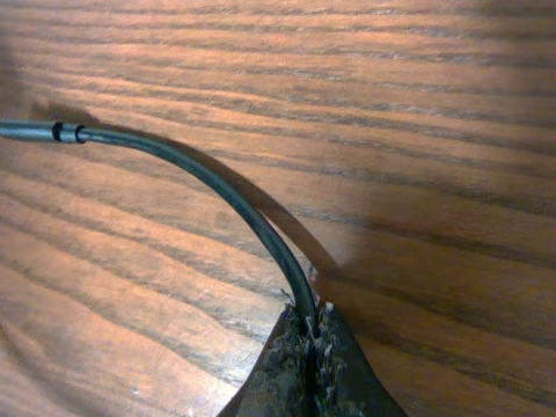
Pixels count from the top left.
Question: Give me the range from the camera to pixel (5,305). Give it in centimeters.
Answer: 14.4

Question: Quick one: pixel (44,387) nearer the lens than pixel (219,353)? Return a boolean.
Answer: false

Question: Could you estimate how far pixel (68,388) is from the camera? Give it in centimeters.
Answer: 13.1

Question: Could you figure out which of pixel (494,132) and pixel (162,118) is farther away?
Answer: pixel (162,118)

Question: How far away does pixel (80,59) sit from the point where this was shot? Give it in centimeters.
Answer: 13.9

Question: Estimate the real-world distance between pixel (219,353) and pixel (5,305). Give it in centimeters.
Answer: 9.0

